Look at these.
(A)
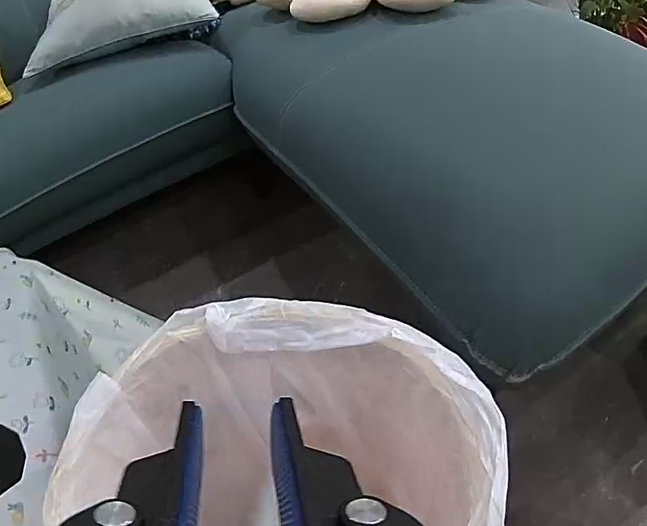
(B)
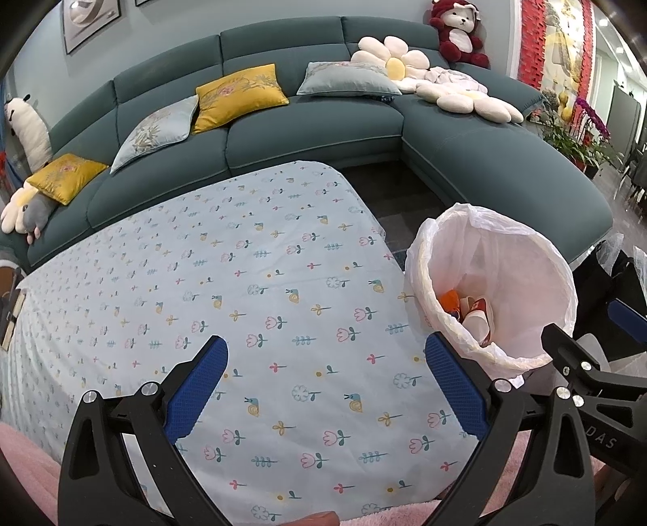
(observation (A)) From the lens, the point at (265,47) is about 34 inches away.
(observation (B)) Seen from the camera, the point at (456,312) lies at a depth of 15 inches.
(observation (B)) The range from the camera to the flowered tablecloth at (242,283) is 12 inches.
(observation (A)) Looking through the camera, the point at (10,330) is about 15 inches away.
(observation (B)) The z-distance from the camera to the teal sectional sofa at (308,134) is 32 inches.
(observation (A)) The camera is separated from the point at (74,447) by 10 inches.
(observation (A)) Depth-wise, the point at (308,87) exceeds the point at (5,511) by 19 inches.
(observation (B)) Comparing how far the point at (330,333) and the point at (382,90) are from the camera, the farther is the point at (382,90).
